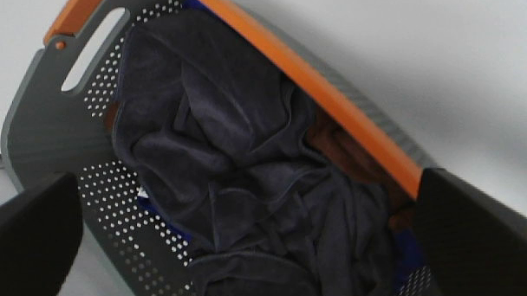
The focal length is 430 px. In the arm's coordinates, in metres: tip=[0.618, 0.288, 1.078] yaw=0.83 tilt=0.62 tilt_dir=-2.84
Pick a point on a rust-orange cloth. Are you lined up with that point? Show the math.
Rust-orange cloth: at (344, 148)
Spot straight below the gripper: (382, 129)
Gap right in the picture: about -0.047 m
Gap up in the picture: about -0.030 m
Picture right, in the arm's axes = (cos(yaw), sin(yaw)) = (cos(0.83), sin(0.83)) = (0.675, 0.738)
Picture up, in the arm's axes = (-sin(yaw), cos(yaw)) = (-0.738, 0.675)
Move = gap right * picture right + gap up * picture up = -0.047 * (0.675, 0.738) + (-0.030) * (-0.738, 0.675) = (-0.010, -0.055) m
New position = tip + move = (0.618, 0.288) + (-0.010, -0.055) = (0.608, 0.233) m
Length of the move = sqrt((-0.010)^2 + (-0.055)^2) = 0.056 m
Lined up (within 0.02 m)? 0.056 >= 0.02, so no
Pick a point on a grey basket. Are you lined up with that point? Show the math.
Grey basket: at (42, 133)
Spot straight below the gripper: (382, 129)
Gap right in the picture: about -0.339 m
Gap up in the picture: about -0.037 m
Picture right, in the arm's axes = (cos(yaw), sin(yaw)) = (cos(0.83), sin(0.83)) = (0.675, 0.738)
Picture up, in the arm's axes = (-sin(yaw), cos(yaw)) = (-0.738, 0.675)
Move = gap right * picture right + gap up * picture up = -0.339 * (0.675, 0.738) + (-0.037) * (-0.738, 0.675) = (-0.202, -0.275) m
New position = tip + move = (0.618, 0.288) + (-0.202, -0.275) = (0.416, 0.013) m
Length of the move = sqrt((-0.202)^2 + (-0.275)^2) = 0.341 m
Lined up (within 0.02 m)? 0.341 >= 0.02, so no
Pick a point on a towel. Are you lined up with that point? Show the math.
Towel: at (232, 161)
Spot straight below the gripper: (382, 129)
Gap right in the picture: about -0.184 m
Gap up in the picture: about -0.068 m
Picture right, in the arm's axes = (cos(yaw), sin(yaw)) = (cos(0.83), sin(0.83)) = (0.675, 0.738)
Picture up, in the arm's axes = (-sin(yaw), cos(yaw)) = (-0.738, 0.675)
Move = gap right * picture right + gap up * picture up = -0.184 * (0.675, 0.738) + (-0.068) * (-0.738, 0.675) = (-0.074, -0.182) m
New position = tip + move = (0.618, 0.288) + (-0.074, -0.182) = (0.544, 0.106) m
Length of the move = sqrt((-0.074)^2 + (-0.182)^2) = 0.196 m
Lined up (within 0.02 m)? 0.196 >= 0.02, so no
